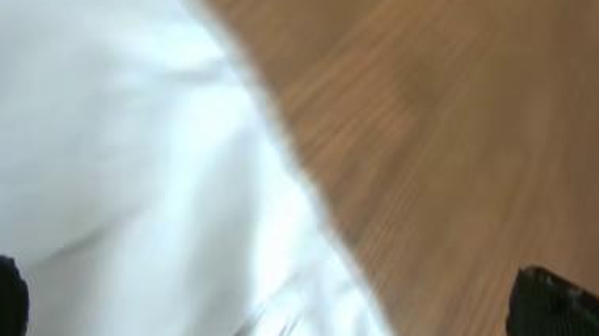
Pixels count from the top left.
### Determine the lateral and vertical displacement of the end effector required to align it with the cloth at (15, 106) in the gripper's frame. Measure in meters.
Left: 0.11 m, then down: 0.03 m.

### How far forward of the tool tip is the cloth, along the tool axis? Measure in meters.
0.13 m.

